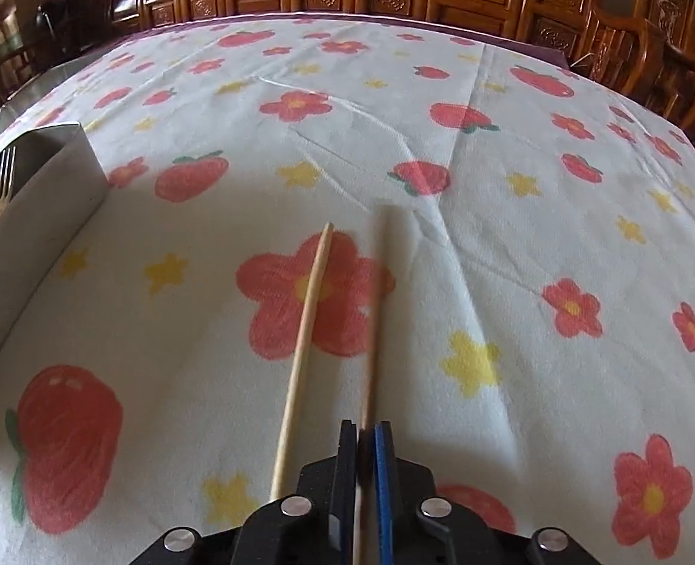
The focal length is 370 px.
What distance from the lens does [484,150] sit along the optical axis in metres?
0.235

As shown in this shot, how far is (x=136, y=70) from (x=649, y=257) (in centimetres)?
59.9

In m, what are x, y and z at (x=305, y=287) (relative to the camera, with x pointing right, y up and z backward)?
(-0.019, -0.002, -0.164)

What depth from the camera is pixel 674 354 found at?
0.462 feet

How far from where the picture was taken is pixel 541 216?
19.6cm

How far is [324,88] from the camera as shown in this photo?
29.2 cm

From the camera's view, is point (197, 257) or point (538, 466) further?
point (197, 257)

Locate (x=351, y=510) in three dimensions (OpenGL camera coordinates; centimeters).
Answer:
(0.1, -5.2, -7.5)

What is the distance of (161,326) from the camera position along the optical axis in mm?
153

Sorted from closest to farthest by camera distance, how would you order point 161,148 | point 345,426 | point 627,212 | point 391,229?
point 345,426, point 391,229, point 627,212, point 161,148

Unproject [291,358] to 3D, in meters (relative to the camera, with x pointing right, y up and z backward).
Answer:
(-0.022, -0.029, -0.143)

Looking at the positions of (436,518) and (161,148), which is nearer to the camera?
(436,518)

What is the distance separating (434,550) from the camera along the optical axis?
0.062 metres

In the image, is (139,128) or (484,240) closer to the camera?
(484,240)

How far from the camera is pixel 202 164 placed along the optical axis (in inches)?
8.89

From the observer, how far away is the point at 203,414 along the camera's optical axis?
12.9 cm

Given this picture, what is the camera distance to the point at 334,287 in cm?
16.3

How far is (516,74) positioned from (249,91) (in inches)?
11.26

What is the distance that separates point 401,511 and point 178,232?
175 millimetres

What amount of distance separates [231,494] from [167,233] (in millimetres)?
140

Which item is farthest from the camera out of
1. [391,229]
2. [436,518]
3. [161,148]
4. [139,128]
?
[139,128]

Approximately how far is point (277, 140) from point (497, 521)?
9.69 inches

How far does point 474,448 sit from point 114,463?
0.141 meters
